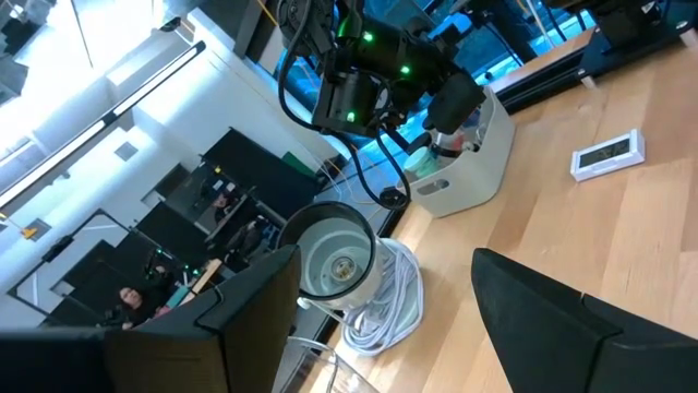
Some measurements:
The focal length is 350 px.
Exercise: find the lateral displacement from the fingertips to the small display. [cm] Right: 25.7 cm
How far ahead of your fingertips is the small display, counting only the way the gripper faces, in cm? 25.5 cm
